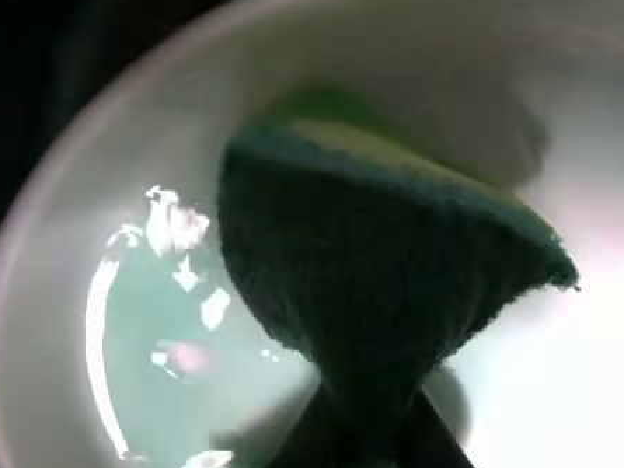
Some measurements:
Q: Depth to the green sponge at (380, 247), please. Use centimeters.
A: About 7.5 cm.
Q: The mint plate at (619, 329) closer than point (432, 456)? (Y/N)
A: N.
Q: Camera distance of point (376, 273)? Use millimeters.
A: About 75 mm.
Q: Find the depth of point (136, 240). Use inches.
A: About 3.6 in.
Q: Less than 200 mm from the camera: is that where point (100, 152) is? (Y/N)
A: Y.
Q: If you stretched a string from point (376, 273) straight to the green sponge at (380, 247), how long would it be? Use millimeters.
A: About 4 mm.
